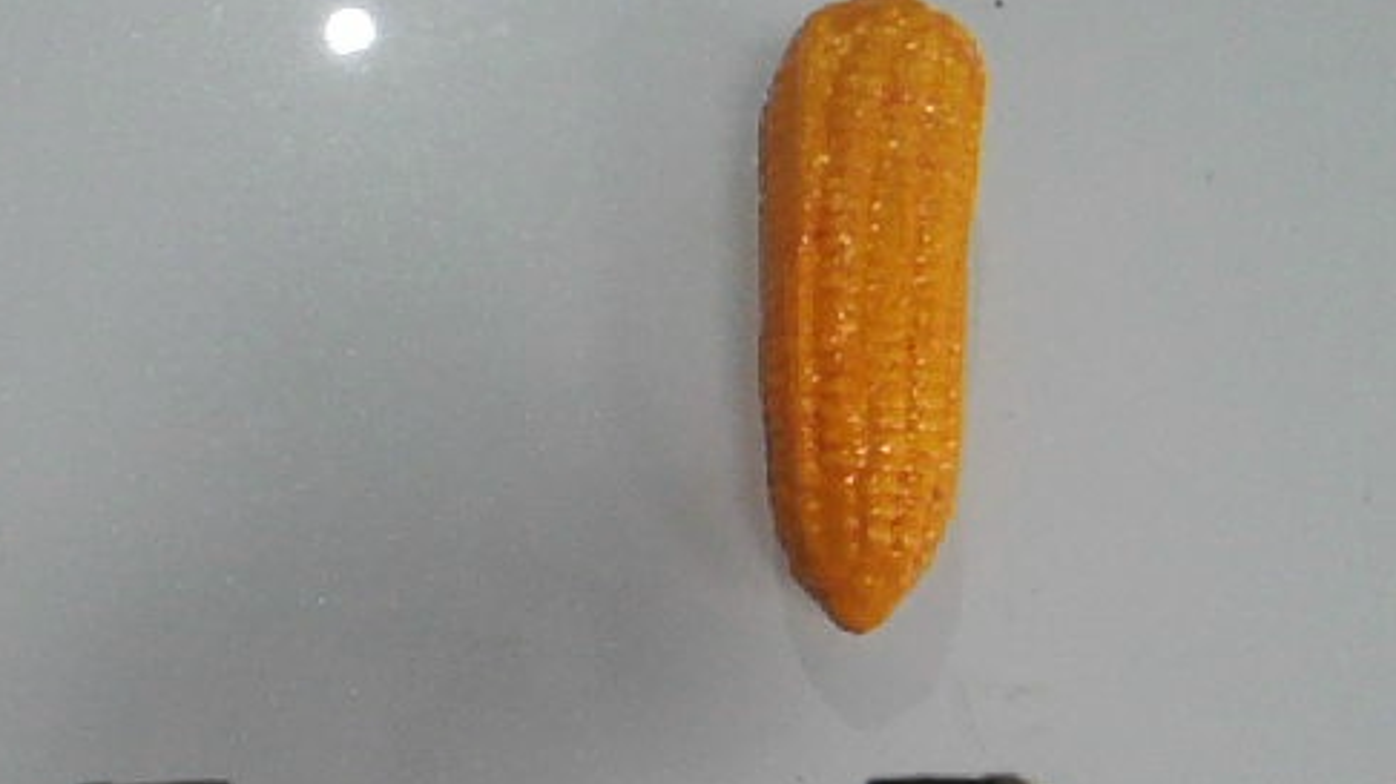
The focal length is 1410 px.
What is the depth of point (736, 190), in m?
0.336
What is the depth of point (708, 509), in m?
0.318
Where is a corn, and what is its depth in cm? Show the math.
Position in the image: (874, 113)
Opposite edges: (764, 301), (962, 314)
Apparent span = √((962 − 764)² + (314 − 301)²) = 198 px
True span ≈ 4.0 cm
Distance = focal length × true span ÷ apparent span = 1410 × 4.0 ÷ 198 = 28.5 cm
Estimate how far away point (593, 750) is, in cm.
30.6
